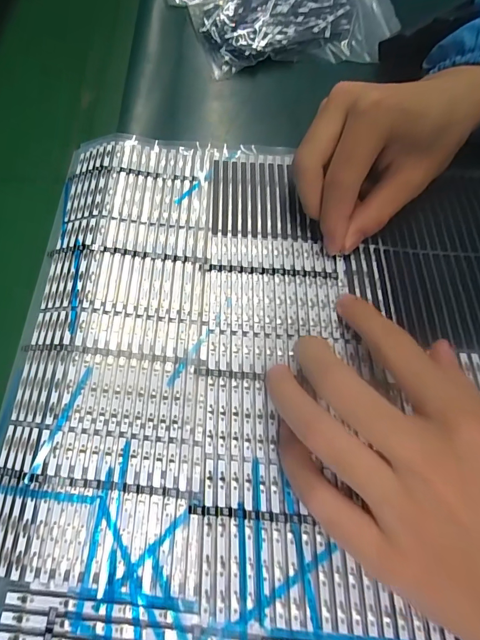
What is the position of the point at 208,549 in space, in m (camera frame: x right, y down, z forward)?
(-0.018, 0.100, 0.209)

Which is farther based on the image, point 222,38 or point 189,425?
point 222,38

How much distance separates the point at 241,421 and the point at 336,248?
0.116 m

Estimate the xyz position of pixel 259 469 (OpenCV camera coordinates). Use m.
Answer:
(0.006, 0.070, 0.223)

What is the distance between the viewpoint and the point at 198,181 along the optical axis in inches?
10.24

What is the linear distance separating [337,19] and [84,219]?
28.6 cm

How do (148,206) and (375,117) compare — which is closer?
(375,117)

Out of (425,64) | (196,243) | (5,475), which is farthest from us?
(425,64)

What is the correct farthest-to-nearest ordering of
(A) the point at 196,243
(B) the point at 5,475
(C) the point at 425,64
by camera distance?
(C) the point at 425,64
(A) the point at 196,243
(B) the point at 5,475

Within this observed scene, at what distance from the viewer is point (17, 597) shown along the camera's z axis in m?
0.191

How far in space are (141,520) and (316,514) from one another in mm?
81

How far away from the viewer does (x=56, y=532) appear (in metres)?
0.199

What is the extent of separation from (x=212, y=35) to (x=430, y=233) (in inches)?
9.34

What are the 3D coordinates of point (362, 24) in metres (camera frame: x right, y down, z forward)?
(0.110, -0.268, 0.325)

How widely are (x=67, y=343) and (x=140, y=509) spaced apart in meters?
0.090

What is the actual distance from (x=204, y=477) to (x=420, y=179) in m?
0.208

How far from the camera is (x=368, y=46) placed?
322 millimetres

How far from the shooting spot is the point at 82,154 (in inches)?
10.35

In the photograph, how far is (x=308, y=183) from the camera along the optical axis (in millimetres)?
240

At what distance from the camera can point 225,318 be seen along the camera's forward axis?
23.9 cm

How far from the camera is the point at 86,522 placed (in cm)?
20.4

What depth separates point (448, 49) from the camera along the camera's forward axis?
27.0cm
